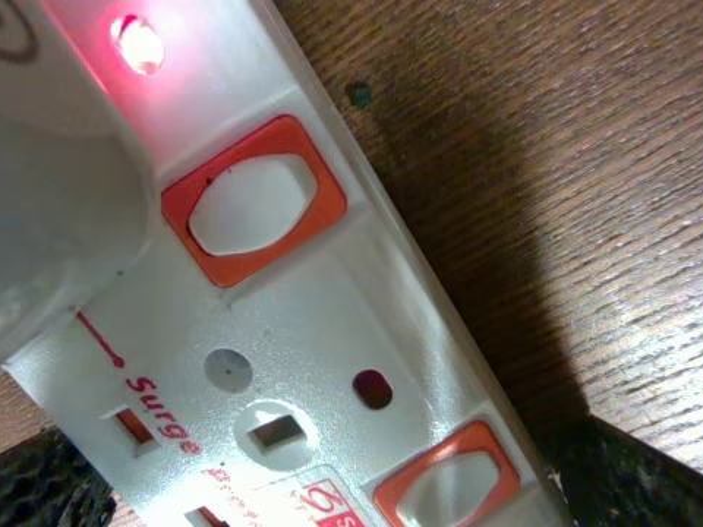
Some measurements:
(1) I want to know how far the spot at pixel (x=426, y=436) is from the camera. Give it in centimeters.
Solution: 7.2 centimetres
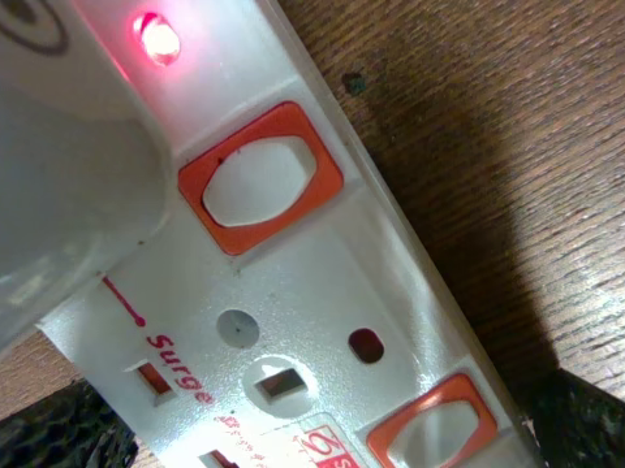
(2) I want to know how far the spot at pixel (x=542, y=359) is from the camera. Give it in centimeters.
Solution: 8.8 centimetres
